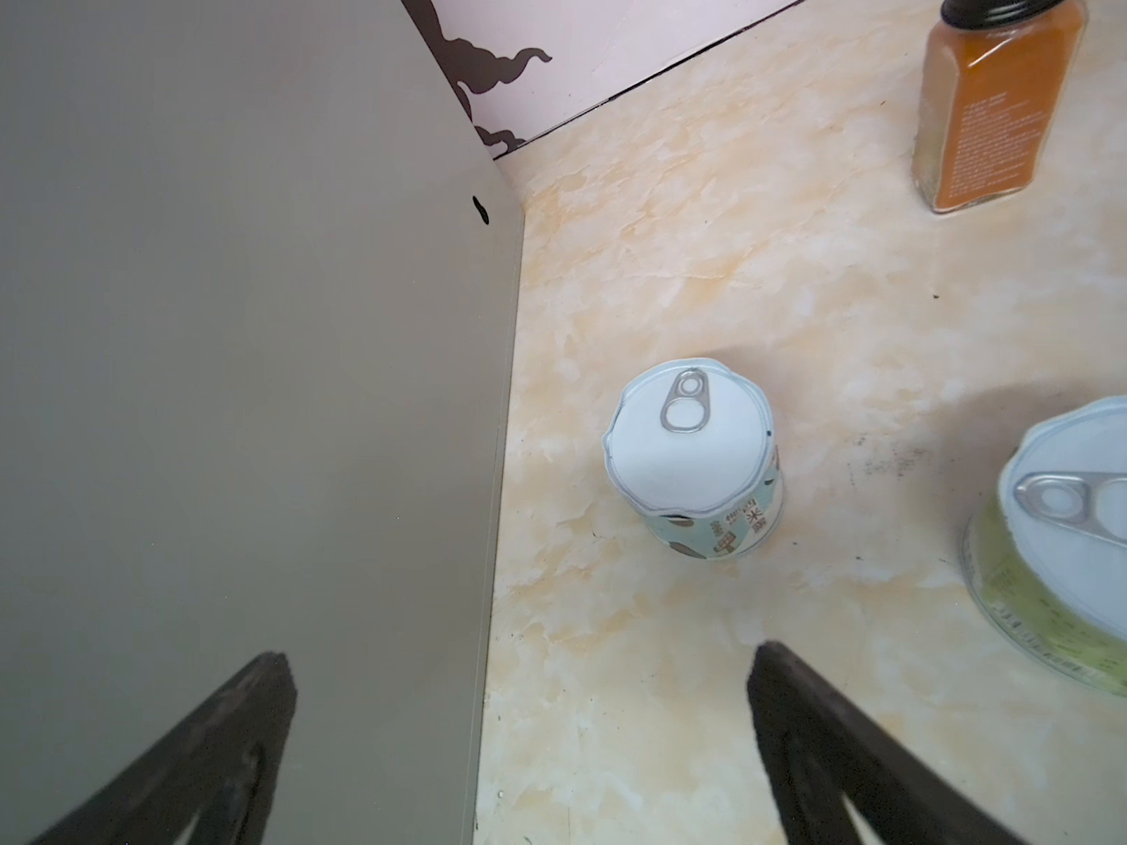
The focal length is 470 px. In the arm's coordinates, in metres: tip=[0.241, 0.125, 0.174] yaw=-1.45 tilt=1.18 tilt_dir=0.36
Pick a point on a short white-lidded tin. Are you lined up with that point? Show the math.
Short white-lidded tin: pixel (690, 450)
Spot straight below the gripper: (702, 730)
Gap right in the picture ~ 0.031 m (measured parallel to the ground, though from here the point appears left of the landing spot)
Gap up in the picture ~ 0.093 m
Picture right, in the arm's axes = (cos(yaw), sin(yaw)) = (cos(-1.45), sin(-1.45)) = (0.121, -0.993)
Picture up, in the arm's axes = (-sin(yaw), cos(yaw)) = (0.993, 0.121)
Move = gap right * picture right + gap up * picture up = 0.031 * (0.121, -0.993) + 0.093 * (0.993, 0.121) = (0.096, -0.020) m
New position = tip + move = (0.241, 0.125) + (0.096, -0.020) = (0.337, 0.105) m
Distance to move = sqrt(0.096**2 + (-0.020)**2) = 0.098 m
Lined up (within 0.02 m)? 0.098 >= 0.02, so no
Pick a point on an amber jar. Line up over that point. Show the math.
Amber jar: pixel (1000, 48)
Spot straight below the gripper: (702, 730)
Gap right in the picture ~ 0.196 m
Gap up in the picture ~ 0.213 m
Picture right, in the arm's axes = (cos(yaw), sin(yaw)) = (cos(-1.45), sin(-1.45)) = (0.121, -0.993)
Picture up, in the arm's axes = (-sin(yaw), cos(yaw)) = (0.993, 0.121)
Move = gap right * picture right + gap up * picture up = 0.196 * (0.121, -0.993) + 0.213 * (0.993, 0.121) = (0.235, -0.169) m
New position = tip + move = (0.241, 0.125) + (0.235, -0.169) = (0.476, -0.044) m
Distance to move = sqrt(0.235**2 + (-0.169)**2) = 0.289 m
Already lined up (within 0.02 m)? 0.289 >= 0.02, so no
